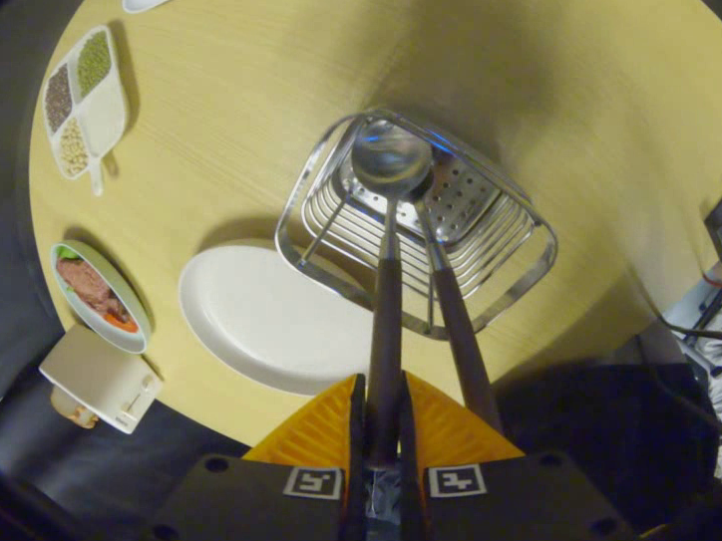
The spot at (442, 107) sits 17.8 cm from the camera.
The nearer to the camera, of the spot at (444, 446) and the spot at (237, 105), is the spot at (444, 446).
Looking through the camera, the spot at (356, 493) is about 6.5 cm away.
From the viewpoint, the spot at (630, 265) is farther than the spot at (575, 160) by approximately 3.1 cm.
Going straight from the spot at (630, 265) to the spot at (296, 67) covers 31.3 cm.
From the lens, the spot at (296, 67) is about 17.8 cm away.
